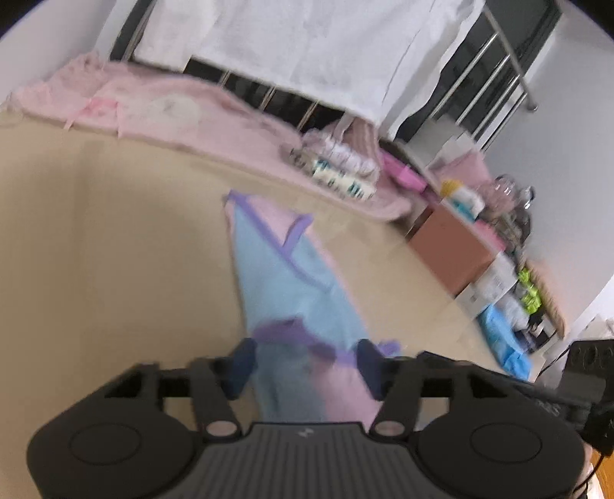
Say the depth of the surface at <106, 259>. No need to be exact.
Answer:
0.17 metres.
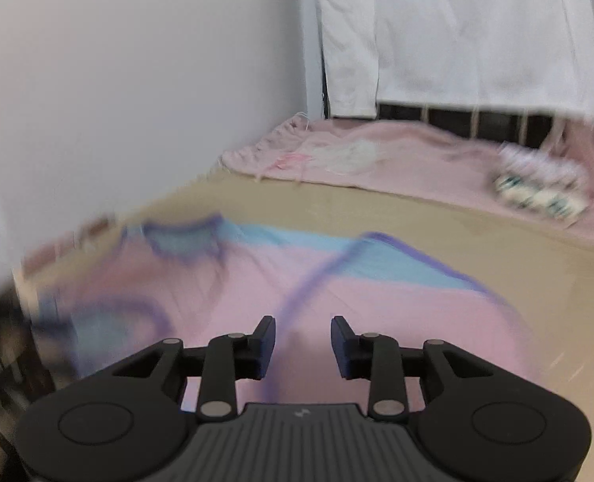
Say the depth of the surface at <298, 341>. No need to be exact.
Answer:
0.22 metres.
